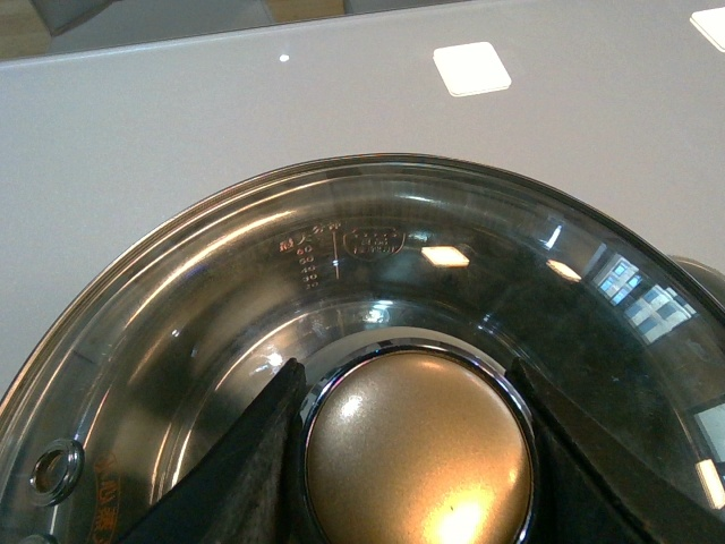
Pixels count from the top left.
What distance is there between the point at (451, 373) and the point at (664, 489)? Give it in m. Somewhere around 0.036 metres.
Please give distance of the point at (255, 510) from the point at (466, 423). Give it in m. Somewhere around 0.039 metres.
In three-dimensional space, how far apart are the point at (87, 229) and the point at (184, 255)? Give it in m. roughly 0.242 metres
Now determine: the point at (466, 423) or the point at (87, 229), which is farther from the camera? That's the point at (87, 229).
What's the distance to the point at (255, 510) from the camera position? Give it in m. About 0.061 metres.
